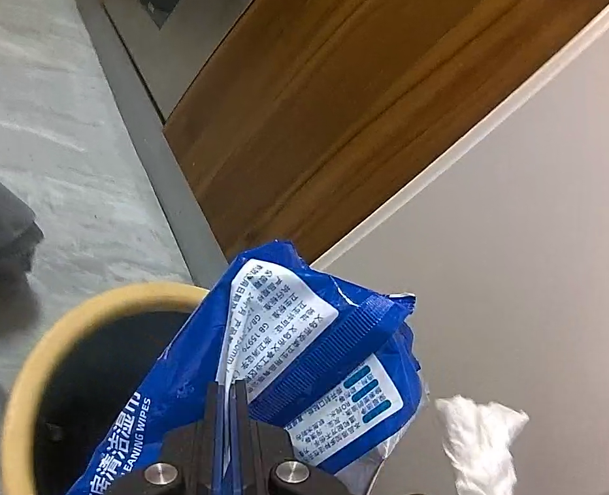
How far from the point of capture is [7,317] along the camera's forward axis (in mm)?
397

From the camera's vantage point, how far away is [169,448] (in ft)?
0.262

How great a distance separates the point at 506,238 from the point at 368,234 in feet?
0.387

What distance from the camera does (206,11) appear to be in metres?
0.626

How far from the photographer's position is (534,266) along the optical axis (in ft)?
0.860

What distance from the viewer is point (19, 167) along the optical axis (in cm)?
54.3

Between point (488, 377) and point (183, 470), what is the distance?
271 millimetres

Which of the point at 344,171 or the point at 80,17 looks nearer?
the point at 344,171

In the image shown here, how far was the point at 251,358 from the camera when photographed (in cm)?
12.2

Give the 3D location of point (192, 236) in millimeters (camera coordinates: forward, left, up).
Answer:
(653, 186, 21)

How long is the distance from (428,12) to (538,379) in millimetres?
397

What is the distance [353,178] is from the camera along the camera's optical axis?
475 mm

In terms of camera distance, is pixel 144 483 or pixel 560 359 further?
pixel 560 359

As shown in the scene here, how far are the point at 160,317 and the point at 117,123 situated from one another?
0.680 m

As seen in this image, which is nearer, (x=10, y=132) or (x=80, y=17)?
(x=10, y=132)

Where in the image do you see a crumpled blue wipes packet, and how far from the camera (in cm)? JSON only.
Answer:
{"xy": [298, 342], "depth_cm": 12.3}

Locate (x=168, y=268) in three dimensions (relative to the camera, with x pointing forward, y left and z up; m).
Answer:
(0.645, 0.226, -0.033)

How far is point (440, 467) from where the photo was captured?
0.293m
